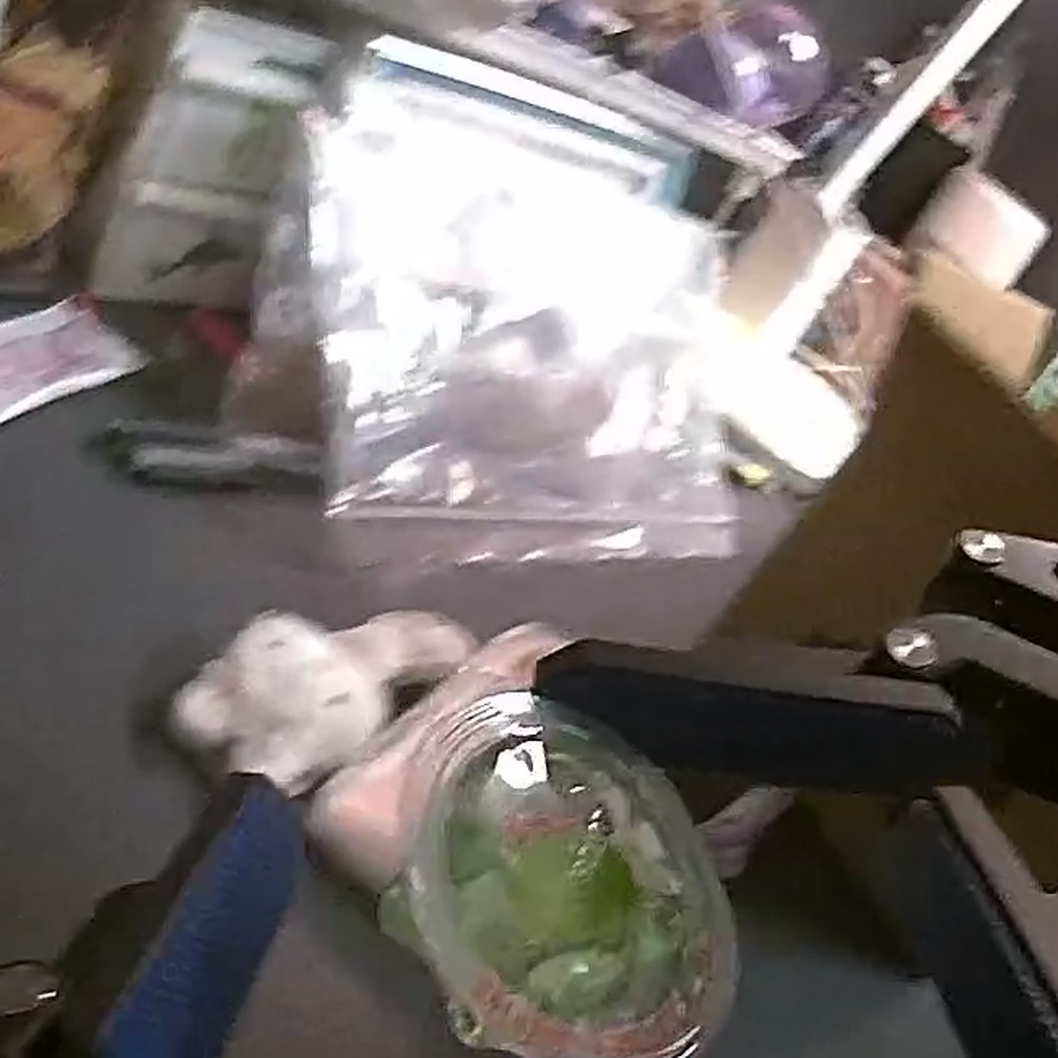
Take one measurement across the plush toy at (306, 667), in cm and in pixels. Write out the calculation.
True size ≈ 4.5 cm
Edge pixels: (259, 615), (373, 741)
Size in pixels = √((373 − 259)² + (741 − 615)²) = 170 px
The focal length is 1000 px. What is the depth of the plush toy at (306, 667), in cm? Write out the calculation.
Depth = focal length × true size ÷ size in pixels = 1000 × 4.5 ÷ 170 = 26.5 cm
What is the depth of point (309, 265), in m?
0.32
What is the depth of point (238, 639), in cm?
25.0
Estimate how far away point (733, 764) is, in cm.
12.4
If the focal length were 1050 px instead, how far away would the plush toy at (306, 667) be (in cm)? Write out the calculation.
Depth = focal length × true size ÷ size in pixels = 1050 × 4.5 ÷ 170 = 27.8 cm
